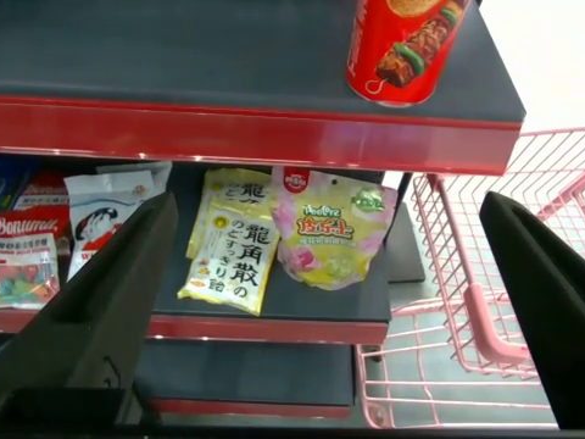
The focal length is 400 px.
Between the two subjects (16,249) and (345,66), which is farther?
(16,249)

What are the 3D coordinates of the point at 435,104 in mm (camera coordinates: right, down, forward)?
(100, -80, 275)

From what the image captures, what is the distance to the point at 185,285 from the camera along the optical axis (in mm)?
628

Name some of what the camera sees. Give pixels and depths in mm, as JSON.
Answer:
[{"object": "pink cart", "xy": [500, 346], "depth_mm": 394}]

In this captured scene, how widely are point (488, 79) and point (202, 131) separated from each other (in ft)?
0.703

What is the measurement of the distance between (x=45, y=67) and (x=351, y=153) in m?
0.228

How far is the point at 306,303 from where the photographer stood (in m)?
0.640

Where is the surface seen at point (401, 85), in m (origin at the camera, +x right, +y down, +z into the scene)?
(0.071, -0.087, 0.259)

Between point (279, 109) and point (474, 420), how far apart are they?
1.059 m

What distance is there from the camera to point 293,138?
0.281 meters

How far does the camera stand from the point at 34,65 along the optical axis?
0.288 metres

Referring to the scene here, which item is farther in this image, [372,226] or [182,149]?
[372,226]

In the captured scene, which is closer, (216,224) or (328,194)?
(328,194)

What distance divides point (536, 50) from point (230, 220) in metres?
2.078

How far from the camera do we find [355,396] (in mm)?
947

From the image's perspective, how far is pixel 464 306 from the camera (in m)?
0.451

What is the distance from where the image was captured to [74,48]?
0.302 m

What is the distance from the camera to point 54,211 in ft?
2.195
